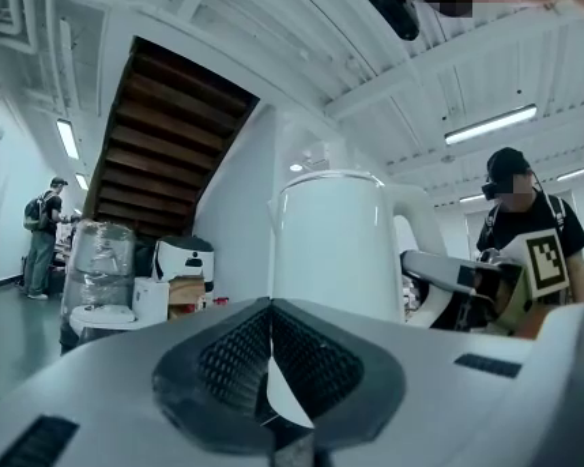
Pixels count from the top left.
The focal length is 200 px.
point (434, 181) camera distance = 4.13 m.
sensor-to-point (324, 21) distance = 1.09 m.
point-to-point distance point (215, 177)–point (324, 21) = 2.22 m.
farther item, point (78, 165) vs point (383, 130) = Point (78, 165).
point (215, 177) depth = 2.62 m.
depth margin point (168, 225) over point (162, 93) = 1.28 m.
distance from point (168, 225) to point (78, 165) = 3.06 m.
